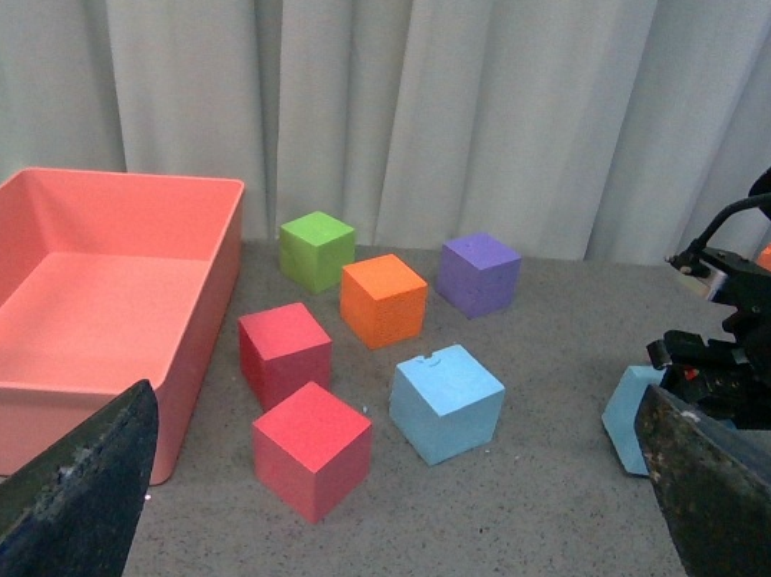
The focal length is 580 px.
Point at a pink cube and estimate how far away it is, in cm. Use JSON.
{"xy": [313, 441], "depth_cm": 37.6}
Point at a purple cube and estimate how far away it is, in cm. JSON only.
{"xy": [478, 269], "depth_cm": 57.2}
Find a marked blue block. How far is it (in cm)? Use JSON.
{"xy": [447, 398], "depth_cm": 41.8}
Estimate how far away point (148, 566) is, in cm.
35.9
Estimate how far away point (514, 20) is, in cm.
58.5
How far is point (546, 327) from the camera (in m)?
0.603
